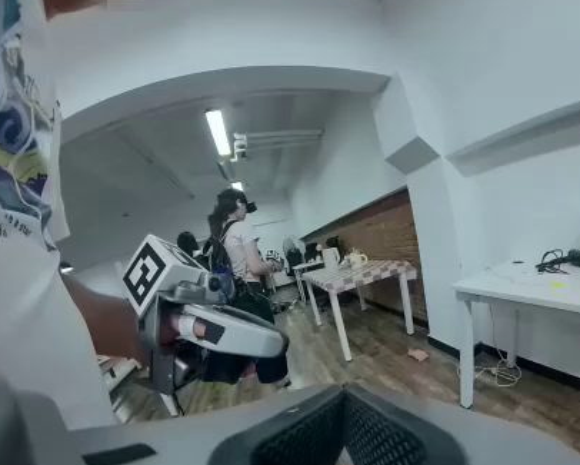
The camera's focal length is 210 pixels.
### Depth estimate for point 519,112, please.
Roughly 0.66 m

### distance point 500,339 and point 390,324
Roughly 1.36 m

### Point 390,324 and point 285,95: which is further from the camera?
Point 285,95

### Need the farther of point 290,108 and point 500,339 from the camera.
Point 290,108

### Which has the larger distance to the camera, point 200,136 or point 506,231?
Point 200,136

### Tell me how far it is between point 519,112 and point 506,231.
Roughly 0.70 m

